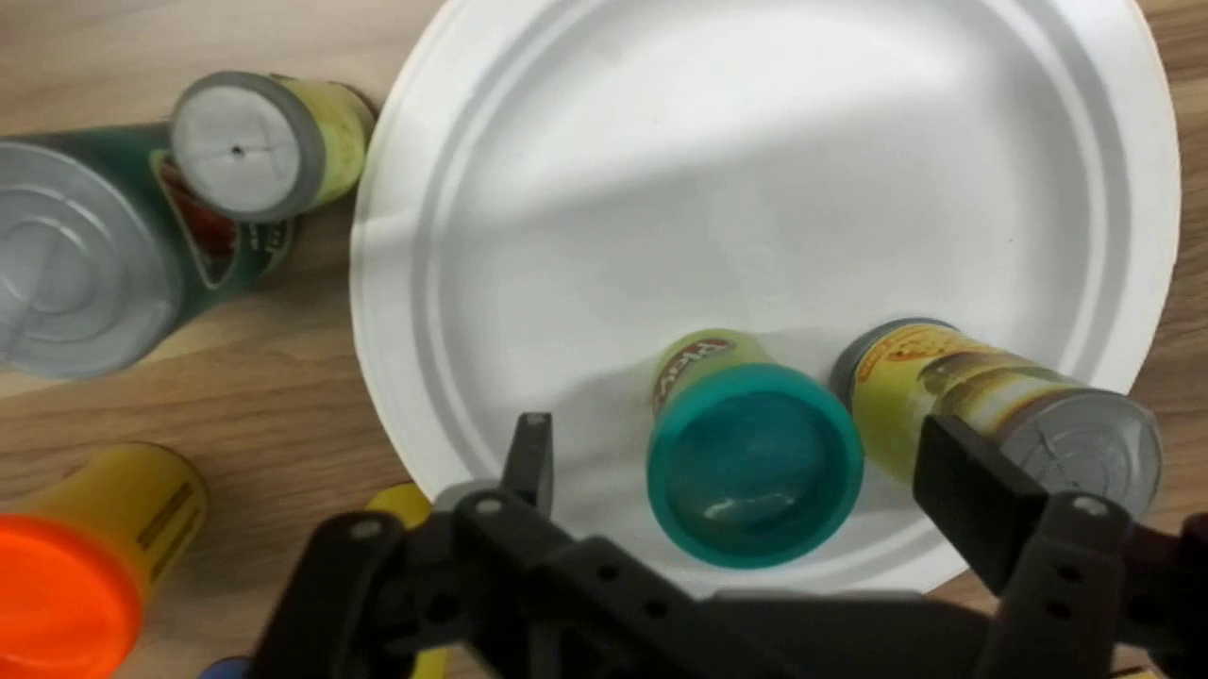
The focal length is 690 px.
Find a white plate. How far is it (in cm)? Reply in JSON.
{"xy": [790, 171], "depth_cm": 18.8}
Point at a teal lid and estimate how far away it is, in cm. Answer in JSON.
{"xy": [757, 454], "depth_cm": 16.0}
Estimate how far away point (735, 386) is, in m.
0.152
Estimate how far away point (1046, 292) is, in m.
0.198
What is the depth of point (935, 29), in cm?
17.3
